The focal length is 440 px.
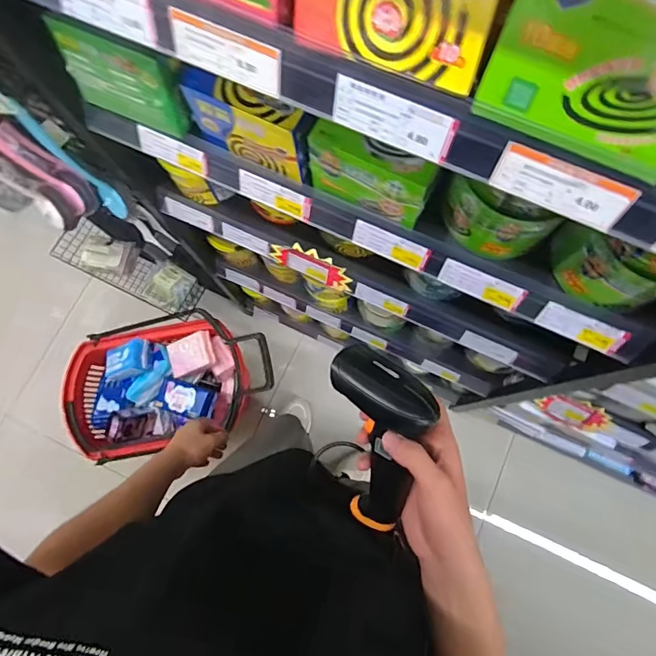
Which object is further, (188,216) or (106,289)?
(106,289)

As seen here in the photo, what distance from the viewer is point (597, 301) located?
482 mm

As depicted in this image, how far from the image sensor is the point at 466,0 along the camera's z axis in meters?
0.263

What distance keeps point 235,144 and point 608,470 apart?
145.7cm

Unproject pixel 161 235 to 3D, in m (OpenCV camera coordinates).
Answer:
(-0.370, -0.208, 1.004)

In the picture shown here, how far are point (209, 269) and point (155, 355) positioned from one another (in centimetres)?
32.1

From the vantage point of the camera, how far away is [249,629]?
354 millimetres

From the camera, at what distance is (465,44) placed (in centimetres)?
27.8

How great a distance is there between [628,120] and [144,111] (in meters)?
0.513

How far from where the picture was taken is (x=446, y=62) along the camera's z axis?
11.34 inches

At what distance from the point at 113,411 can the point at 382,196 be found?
115.5 centimetres

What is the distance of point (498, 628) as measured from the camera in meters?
0.366

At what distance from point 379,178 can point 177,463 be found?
0.471 meters

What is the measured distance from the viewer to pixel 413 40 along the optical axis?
288 mm

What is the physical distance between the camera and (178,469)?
63.8cm

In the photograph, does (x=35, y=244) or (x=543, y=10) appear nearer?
(x=543, y=10)

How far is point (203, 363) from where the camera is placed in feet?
4.108

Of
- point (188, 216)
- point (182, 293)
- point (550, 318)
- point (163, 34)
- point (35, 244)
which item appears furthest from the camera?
point (35, 244)

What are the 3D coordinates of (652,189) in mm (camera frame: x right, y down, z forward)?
(221, -95, 287)

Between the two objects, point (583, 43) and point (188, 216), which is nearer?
point (583, 43)

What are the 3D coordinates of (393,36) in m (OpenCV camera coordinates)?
(0.044, -0.196, 0.292)

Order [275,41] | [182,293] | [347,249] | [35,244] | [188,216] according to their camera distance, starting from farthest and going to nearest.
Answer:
[35,244] → [182,293] → [188,216] → [347,249] → [275,41]

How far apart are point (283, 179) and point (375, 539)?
41.8 cm
